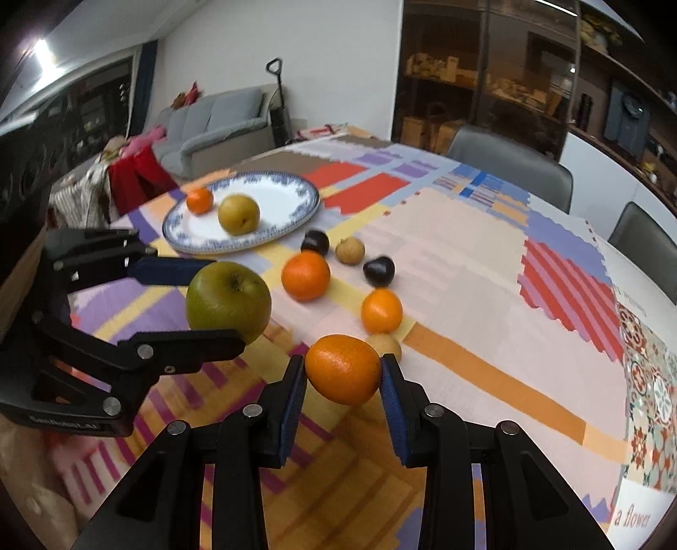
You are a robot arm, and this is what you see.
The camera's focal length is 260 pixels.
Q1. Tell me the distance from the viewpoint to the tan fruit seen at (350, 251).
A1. Its depth is about 239 millimetres.

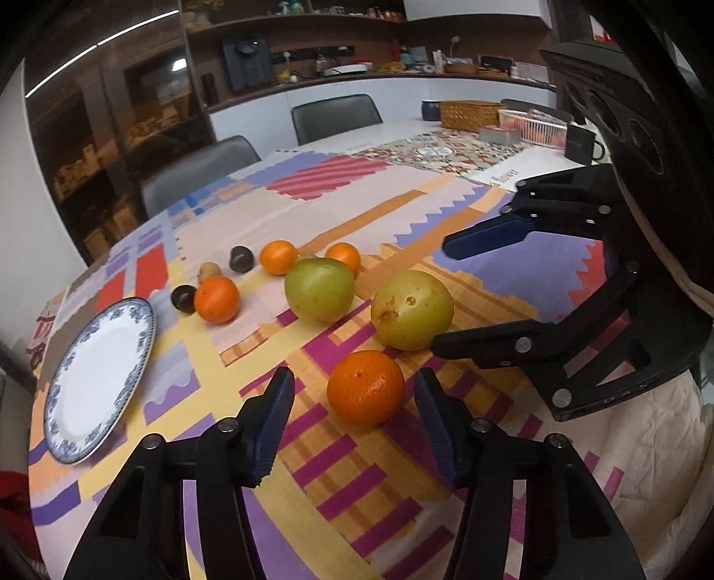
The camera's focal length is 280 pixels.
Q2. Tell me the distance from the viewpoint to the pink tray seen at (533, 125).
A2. Its depth is about 516 millimetres.

